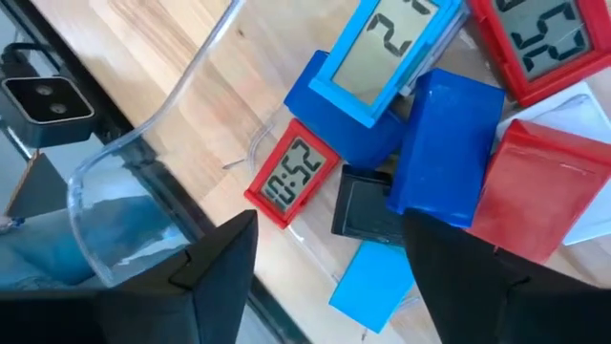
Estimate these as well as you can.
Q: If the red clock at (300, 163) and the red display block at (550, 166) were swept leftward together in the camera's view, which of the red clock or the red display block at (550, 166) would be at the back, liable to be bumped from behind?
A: The red display block
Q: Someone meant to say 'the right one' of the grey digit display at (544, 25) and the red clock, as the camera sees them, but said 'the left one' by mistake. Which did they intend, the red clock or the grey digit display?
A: The grey digit display
